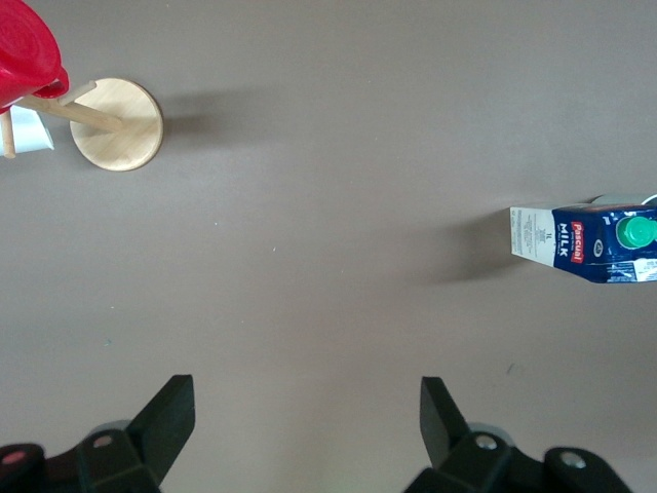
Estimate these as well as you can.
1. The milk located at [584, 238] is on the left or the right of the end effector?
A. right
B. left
A. right
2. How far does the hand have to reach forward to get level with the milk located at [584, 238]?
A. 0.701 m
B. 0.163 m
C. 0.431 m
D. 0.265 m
D. 0.265 m
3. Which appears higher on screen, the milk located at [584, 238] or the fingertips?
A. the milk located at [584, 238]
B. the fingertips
A. the milk located at [584, 238]
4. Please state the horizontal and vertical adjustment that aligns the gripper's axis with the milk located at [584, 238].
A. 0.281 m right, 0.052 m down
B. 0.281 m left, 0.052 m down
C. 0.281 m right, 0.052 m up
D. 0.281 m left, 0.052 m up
C. 0.281 m right, 0.052 m up
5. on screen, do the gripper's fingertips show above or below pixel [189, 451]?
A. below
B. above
B. above
